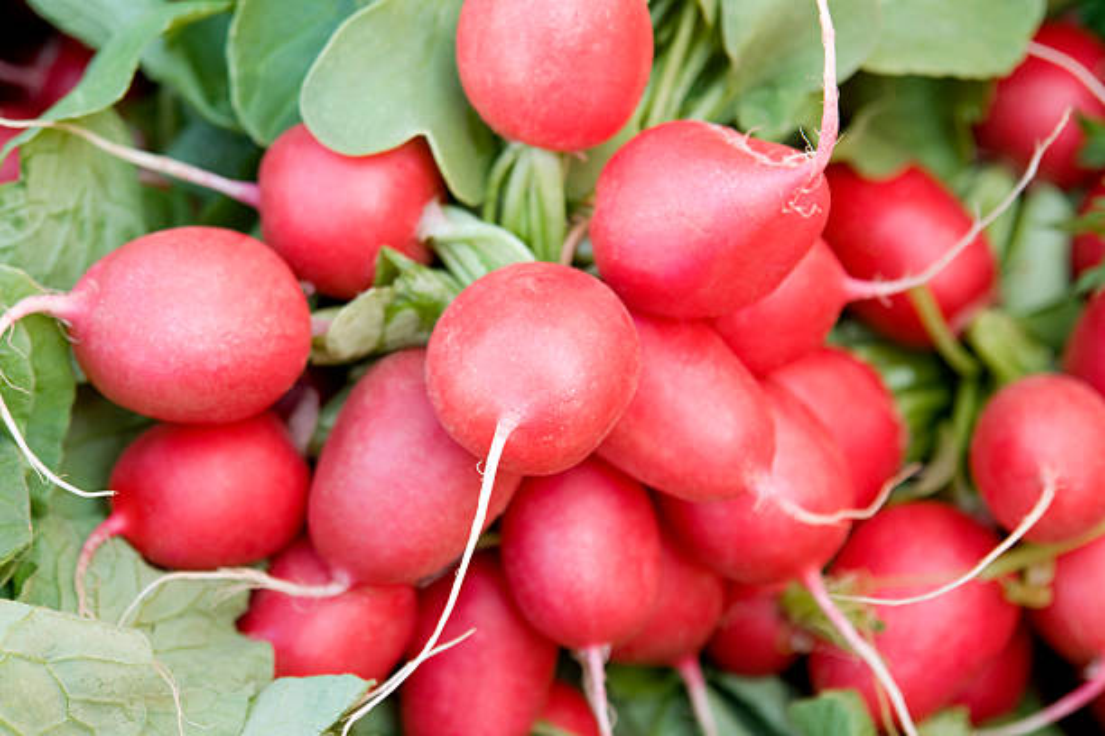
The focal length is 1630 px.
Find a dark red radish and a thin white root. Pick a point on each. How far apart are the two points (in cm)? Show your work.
Dark red radish: pixel (394, 482), depth ≈ 24.0 cm
Thin white root: pixel (235, 576), depth ≈ 24.2 cm
Offset in the image plane ≈ 2.8 cm
Depth offset = 24.2 - 24.0 = 0.2 cm
Distance = √(offset in the image plane² + depth offset²) = √(2.8² + 0.2²) = 2.8 cm
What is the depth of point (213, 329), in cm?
23.5
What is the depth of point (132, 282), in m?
0.236
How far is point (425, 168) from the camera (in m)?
0.257
